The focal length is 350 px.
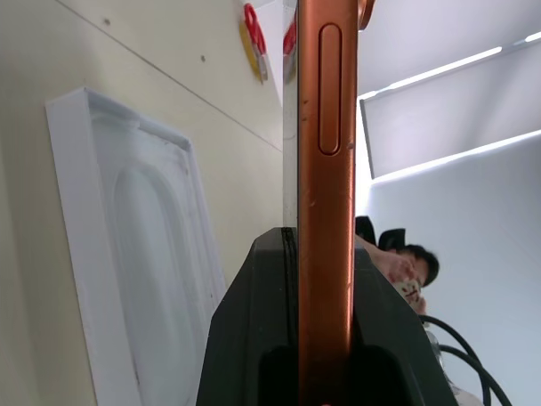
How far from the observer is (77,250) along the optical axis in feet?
0.474

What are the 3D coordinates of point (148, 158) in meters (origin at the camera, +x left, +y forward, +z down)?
(0.075, 0.217, -0.028)

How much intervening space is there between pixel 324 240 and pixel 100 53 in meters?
0.200

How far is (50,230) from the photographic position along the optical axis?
0.136 meters

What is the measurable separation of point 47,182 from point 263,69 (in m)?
0.543

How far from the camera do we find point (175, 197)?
0.769 ft

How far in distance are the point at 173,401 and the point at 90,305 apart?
2.71 inches

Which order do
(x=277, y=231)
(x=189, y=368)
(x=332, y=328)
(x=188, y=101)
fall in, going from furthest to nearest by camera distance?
(x=188, y=101)
(x=189, y=368)
(x=277, y=231)
(x=332, y=328)

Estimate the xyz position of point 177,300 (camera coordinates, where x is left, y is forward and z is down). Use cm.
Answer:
(5.4, 20.4, 5.7)

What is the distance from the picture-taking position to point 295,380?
59 millimetres

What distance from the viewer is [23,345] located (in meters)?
0.113

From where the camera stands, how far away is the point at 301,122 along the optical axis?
2.39 inches

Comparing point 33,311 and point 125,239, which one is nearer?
point 33,311

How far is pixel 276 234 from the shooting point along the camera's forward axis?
0.090 meters

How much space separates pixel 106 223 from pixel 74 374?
6.5cm

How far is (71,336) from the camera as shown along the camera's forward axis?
13.1 centimetres

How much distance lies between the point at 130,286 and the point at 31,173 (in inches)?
2.58

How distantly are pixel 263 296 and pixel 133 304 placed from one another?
0.120 metres

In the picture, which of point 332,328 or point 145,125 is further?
point 145,125

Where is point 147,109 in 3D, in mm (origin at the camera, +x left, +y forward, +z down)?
(81, 232, -61)

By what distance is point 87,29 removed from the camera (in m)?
0.196

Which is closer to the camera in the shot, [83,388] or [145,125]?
[83,388]

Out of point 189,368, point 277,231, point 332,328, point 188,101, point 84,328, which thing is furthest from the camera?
point 188,101
